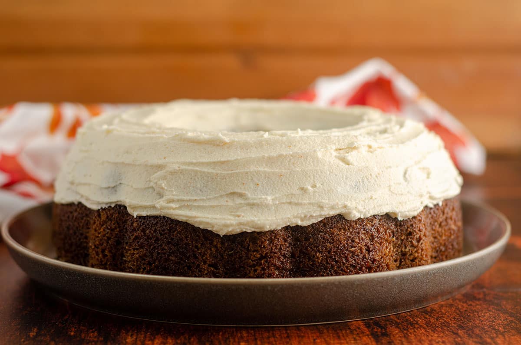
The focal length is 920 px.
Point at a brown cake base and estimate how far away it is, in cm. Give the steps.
Position in the image: (256, 249)
Opposite edges: (53, 240), (459, 243)
Apparent size = √((459 - 53)² + (243 - 240)²) = 406 px
Physical size ≈ 24.6 cm
Distance = focal length · physical size / apparent size = 920 · 24.6 / 406 = 55.7 cm
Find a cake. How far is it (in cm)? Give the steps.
Position in the image: (255, 190)
Opposite edges: (55, 190), (459, 190)
Apparent size = 459 - 55 = 404 px
Physical size ≈ 24.6 cm
Distance = focal length · physical size / apparent size = 920 · 24.6 / 404 = 56.0 cm
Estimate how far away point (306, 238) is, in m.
0.543
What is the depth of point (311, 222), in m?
0.541
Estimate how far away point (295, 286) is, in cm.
50.1
